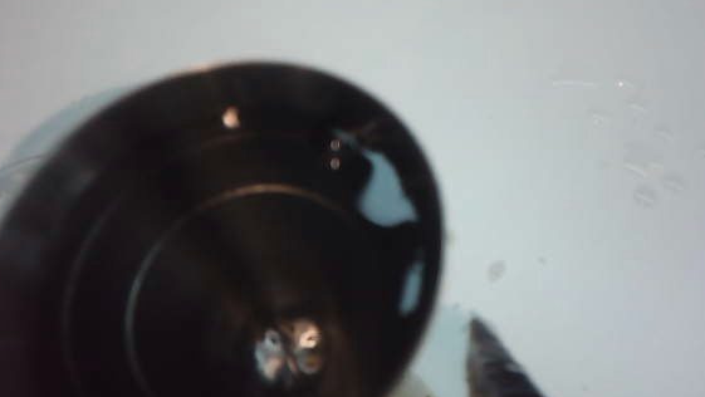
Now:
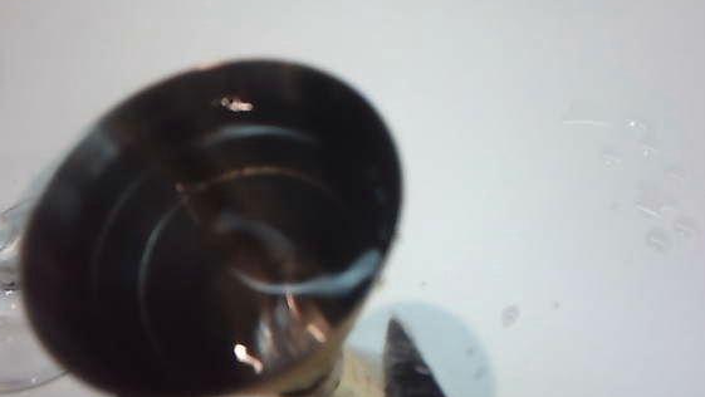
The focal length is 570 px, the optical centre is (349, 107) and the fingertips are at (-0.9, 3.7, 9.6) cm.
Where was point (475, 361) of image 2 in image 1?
[461, 316]
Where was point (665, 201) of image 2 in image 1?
[653, 159]
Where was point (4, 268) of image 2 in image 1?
out of view
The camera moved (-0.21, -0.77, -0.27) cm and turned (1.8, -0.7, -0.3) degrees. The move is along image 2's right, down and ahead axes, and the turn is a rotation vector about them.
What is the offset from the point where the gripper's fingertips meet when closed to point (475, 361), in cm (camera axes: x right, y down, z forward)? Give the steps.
In image 1: (461, 316)
Lens distortion: small
With the camera's turn undone = (461, 316) rotated by (-1.8, 0.7, 0.3) degrees = (469, 338)
Disparity in y = 338 - 361 = -23 px
Pixels from centre = 338 - 107 = 231 px
Depth = (focal length * move down - pixels from centre * move ahead) / disparity = (570 * (-0.77) - 231 * (-0.27)) / (-23) = (-438.9 - (-62.37)) / (-23) = -376.53 / (-23) = 16.4 cm
Right of the camera = (x - centre x) * depth / focal length = (475 - 349) * 16.4 / 570 = 3.6 cm
Down from the camera = (y - centre y) * depth / focal length = (361 - 107) * 16.4 / 570 = 7.3 cm
Offset = (right, down, depth) - fingertips = (3.6, 7.3, 16.4) - (-0.9, 3.7, 9.6) = (4.5, 3.6, 6.8) cm
Between the fingers? no
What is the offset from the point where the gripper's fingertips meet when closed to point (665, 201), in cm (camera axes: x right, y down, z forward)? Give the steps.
In image 1: (653, 159)
Lens distortion: small
With the camera's turn undone = (653, 159) rotated by (-1.8, 0.7, 0.3) degrees = (663, 179)
Disparity in y = 179 - 201 = -22 px
Pixels from centre = 179 - 107 = 72 px
Depth = (focal length * move down - pixels from centre * move ahead) / disparity = (570 * (-0.77) - 72 * (-0.27)) / (-22) = (-438.9 - (-19.44)) / (-22) = -419.46 / (-22) = 19.1 cm
Right of the camera = (x - centre x) * depth / focal length = (665 - 349) * 19.1 / 570 = 10.6 cm
Down from the camera = (y - centre y) * depth / focal length = (201 - 107) * 19.1 / 570 = 3.1 cm
Offset = (right, down, depth) - fingertips = (10.6, 3.1, 19.1) - (-0.9, 3.7, 9.6) = (11.5, -0.6, 9.5) cm
Between the fingers? no
